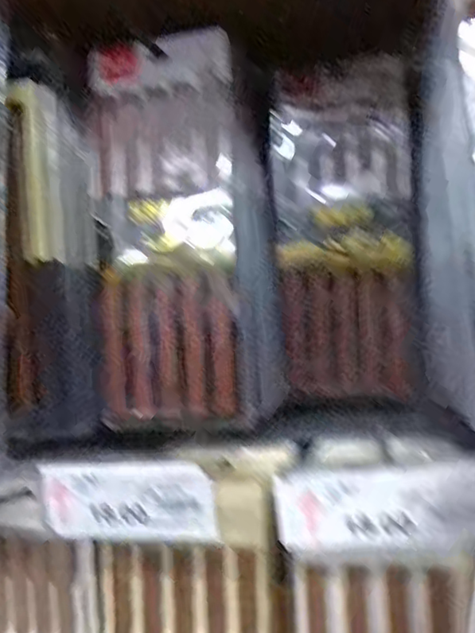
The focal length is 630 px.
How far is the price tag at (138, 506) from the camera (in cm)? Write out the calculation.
Edge pixels: (42, 501), (214, 502)
True span ≈ 9.2 cm
Span in pixels = sqrt((214 - 42)^2 + (502 - 501)^2) = 172 px
Distance = focal length * true span / span in pixels = 630 * 9.2 / 172 = 33.7 cm
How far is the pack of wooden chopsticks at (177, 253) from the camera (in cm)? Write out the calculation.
Edge pixels: (172, 35), (189, 427)
True span ≈ 29.9 cm
Span in pixels = sqrt((189 - 172)^2 + (427 - 35)^2) = 392 px
Distance = focal length * true span / span in pixels = 630 * 29.9 / 392 = 48.1 cm
